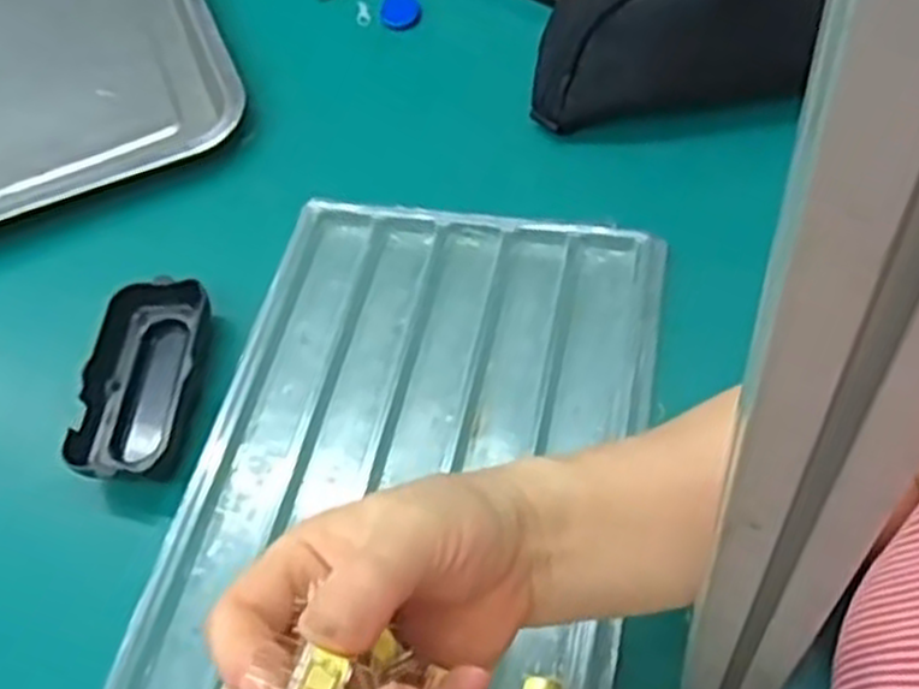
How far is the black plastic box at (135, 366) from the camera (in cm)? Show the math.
Edge pixels: (169, 280), (114, 478)
Real size ≈ 10.6 cm
Size in pixels = √((169 - 114)² + (478 - 280)²) = 205 px
Focal length ≈ 940 px
Depth = focal length · real size / size in pixels = 940 · 10.6 / 205 = 48.6 cm
